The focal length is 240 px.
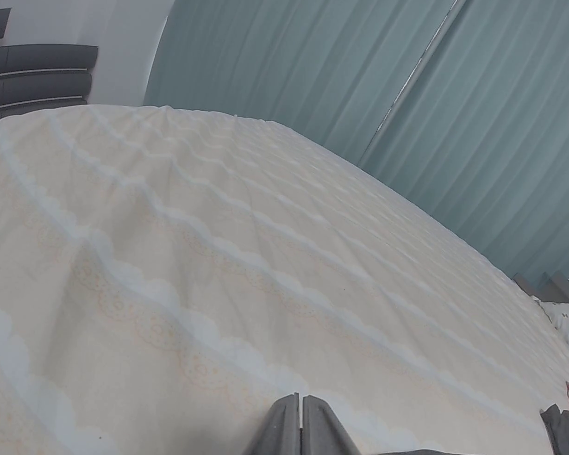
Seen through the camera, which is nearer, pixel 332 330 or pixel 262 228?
pixel 332 330

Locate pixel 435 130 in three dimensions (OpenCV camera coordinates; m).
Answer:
(0.783, -0.550, 1.126)

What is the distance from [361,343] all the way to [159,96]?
2.129 metres

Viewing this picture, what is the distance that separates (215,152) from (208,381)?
0.353 metres

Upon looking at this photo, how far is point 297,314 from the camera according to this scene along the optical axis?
15.7 cm

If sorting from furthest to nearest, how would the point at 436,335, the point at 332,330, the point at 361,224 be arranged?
the point at 361,224 → the point at 436,335 → the point at 332,330

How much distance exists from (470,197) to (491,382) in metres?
1.307

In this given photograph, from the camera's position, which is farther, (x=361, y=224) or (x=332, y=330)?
(x=361, y=224)

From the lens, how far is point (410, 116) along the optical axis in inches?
45.52

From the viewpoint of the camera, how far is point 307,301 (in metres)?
0.174

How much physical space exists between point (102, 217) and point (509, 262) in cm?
184.2

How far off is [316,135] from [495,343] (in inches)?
52.19

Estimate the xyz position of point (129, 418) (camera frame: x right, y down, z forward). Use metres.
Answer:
(-0.064, 0.072, 0.067)

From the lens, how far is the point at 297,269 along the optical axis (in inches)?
8.05

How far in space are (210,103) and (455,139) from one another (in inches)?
58.95

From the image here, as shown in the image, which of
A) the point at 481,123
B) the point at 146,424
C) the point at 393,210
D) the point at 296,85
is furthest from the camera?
the point at 296,85

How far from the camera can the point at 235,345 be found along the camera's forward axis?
118mm

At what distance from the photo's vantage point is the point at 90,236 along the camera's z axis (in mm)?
138

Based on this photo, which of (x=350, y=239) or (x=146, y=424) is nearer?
(x=146, y=424)

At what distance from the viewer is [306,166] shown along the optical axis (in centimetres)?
56.7

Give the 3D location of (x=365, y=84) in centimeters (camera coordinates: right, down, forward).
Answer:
(41.9, -78.5, 119.6)

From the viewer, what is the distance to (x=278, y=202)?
0.313 m

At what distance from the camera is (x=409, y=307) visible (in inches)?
9.08
